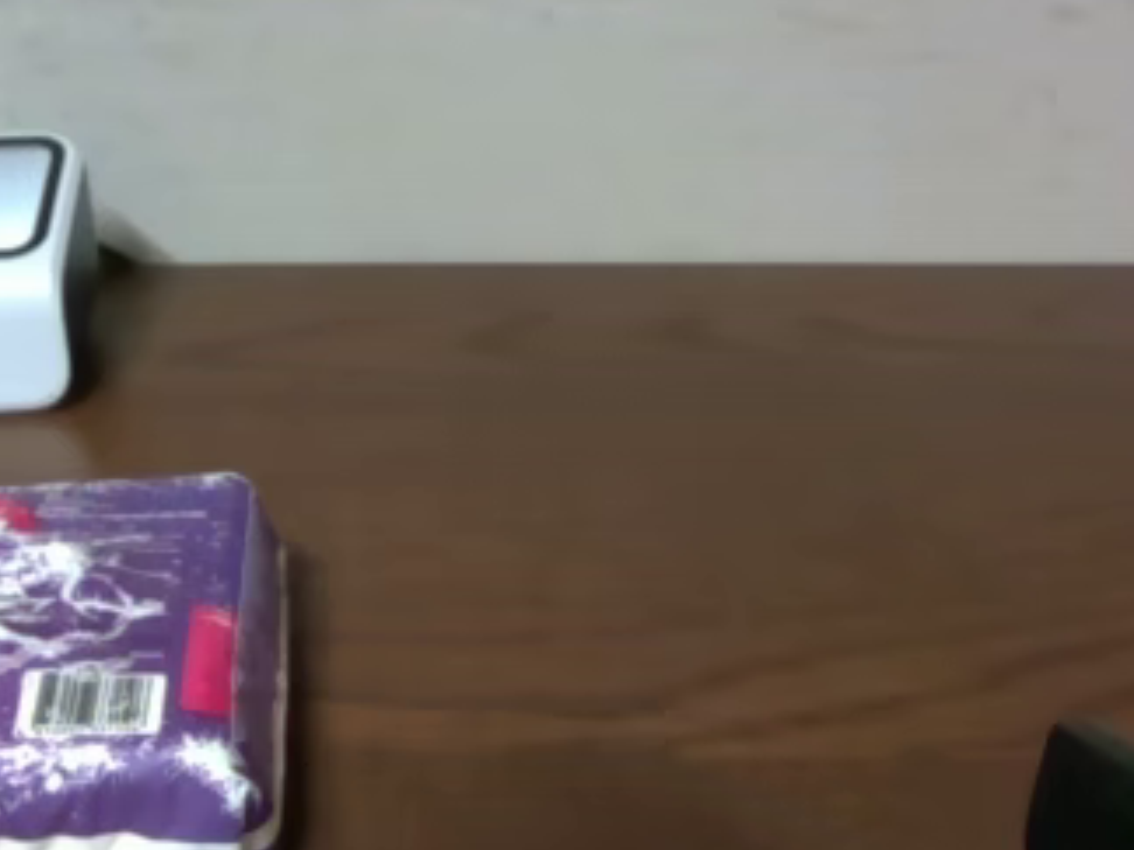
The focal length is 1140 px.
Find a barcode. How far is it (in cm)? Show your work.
Pixel: (78, 704)
Opposite edges: (22, 703), (162, 703)
Apparent size = 162 - 22 = 140 px
Physical size ≈ 3.1 cm
Depth = focal length * physical size / apparent size = 1140 * 3.1 / 140 = 25.2 cm
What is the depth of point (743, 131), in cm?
56.7
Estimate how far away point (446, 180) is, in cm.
58.8
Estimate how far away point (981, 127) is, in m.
0.562
